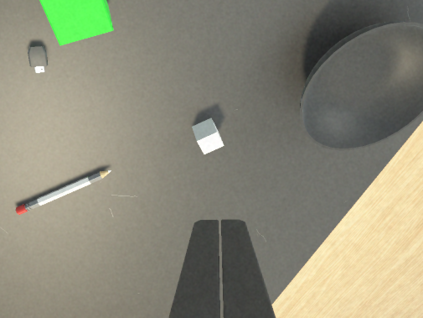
the plug near column 38, row 57 left or right of hand = Left
fingertip plane to the bowl near column 373, row 84 = 0.398 meters
end effector to the plug near column 38, row 57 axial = 0.283 meters
forward reach from the jaw tips to the block near column 207, row 136 = 0.336 meters
tool tip to the pencil near column 61, row 192 = 0.422 meters
